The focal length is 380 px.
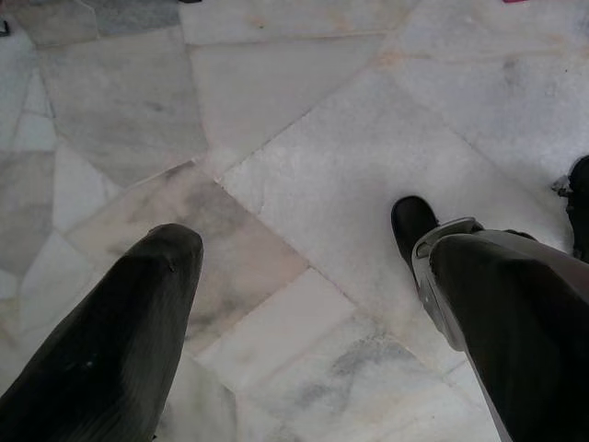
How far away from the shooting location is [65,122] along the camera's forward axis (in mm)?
723

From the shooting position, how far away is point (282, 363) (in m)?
0.69

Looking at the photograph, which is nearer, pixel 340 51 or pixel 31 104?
pixel 340 51

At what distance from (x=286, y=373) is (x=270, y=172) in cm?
37.1

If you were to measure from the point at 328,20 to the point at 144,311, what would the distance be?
643mm

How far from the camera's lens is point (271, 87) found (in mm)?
632

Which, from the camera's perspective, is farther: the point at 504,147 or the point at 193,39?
the point at 193,39

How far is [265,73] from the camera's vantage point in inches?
24.84

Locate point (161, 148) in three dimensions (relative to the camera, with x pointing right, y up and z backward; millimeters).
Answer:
(-252, 135, -685)

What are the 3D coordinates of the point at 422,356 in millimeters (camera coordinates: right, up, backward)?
(215, -233, -640)

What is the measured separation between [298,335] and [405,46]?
0.52m

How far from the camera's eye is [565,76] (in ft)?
1.82

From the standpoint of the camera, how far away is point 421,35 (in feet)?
1.91

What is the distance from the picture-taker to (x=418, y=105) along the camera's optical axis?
1.953 feet

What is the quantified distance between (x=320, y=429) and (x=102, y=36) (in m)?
0.84

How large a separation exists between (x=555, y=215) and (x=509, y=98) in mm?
197

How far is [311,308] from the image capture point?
667 mm

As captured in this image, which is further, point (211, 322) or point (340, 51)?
point (211, 322)

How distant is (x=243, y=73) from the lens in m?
0.64

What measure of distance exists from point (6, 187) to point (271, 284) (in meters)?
0.60

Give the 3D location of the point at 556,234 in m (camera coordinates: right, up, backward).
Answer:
(0.407, -0.020, -0.584)

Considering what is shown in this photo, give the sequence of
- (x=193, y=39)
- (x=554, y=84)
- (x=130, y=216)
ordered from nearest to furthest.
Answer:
(x=554, y=84) < (x=193, y=39) < (x=130, y=216)

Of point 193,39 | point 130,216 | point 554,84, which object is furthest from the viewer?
point 130,216
